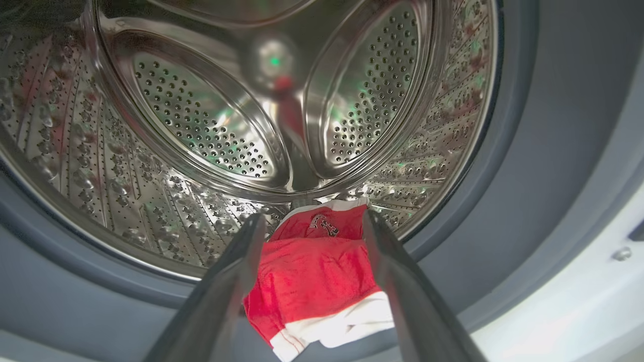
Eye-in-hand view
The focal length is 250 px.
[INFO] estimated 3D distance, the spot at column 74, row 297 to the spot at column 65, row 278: 1.5 centimetres
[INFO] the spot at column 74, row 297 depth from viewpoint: 16.3 centimetres
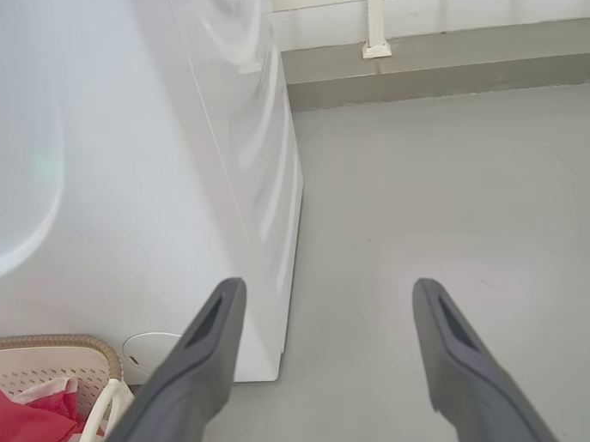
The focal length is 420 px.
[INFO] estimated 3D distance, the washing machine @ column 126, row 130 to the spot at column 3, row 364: 33.8 centimetres
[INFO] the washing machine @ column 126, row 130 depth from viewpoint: 26.6 centimetres
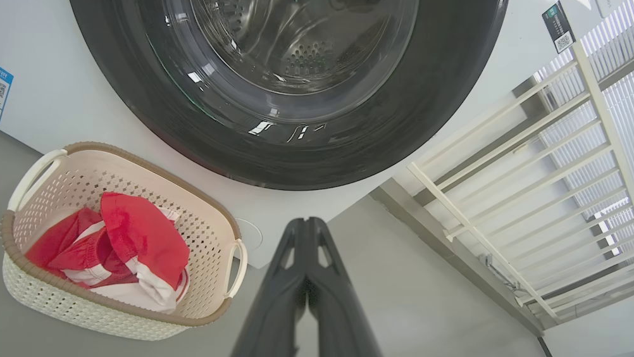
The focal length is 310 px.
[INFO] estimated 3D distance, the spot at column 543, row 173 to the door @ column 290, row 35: 167.7 centimetres
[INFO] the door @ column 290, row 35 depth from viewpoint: 42.2 centimetres
